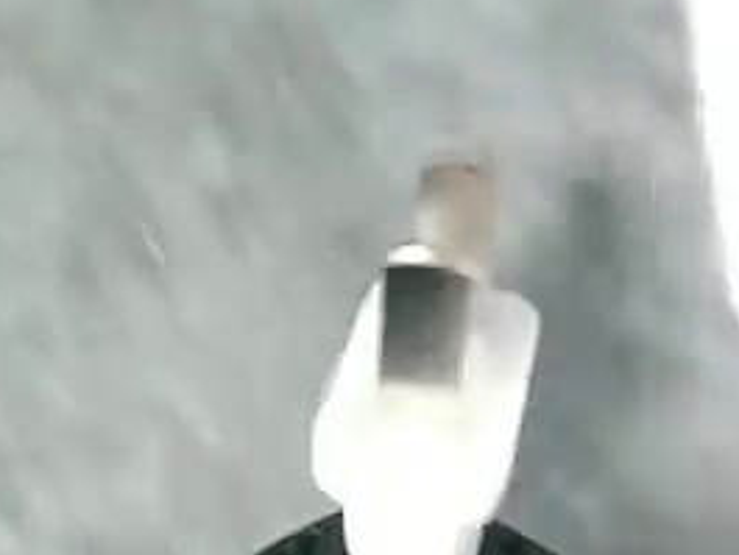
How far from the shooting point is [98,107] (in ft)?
0.399

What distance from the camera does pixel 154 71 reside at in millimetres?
119

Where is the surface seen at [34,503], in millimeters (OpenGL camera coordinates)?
(-37, -25, -144)

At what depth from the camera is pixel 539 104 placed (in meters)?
0.115

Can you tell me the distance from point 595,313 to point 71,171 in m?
0.052

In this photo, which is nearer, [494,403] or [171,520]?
[494,403]

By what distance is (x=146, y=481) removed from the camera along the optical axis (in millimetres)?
140

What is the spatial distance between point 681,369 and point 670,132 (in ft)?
0.083

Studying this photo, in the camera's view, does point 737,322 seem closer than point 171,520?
Yes

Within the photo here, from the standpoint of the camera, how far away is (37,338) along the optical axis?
0.134 m

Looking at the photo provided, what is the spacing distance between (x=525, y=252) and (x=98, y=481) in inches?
2.15

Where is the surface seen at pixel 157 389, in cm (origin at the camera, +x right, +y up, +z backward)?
(-2.2, -1.2, -13.5)

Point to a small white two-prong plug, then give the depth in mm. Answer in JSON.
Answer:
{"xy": [422, 403], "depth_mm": 108}

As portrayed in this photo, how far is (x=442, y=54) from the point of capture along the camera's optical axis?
114mm

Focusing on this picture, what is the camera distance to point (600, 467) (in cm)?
13.1

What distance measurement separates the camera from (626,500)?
0.133 meters

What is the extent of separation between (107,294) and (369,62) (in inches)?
1.45
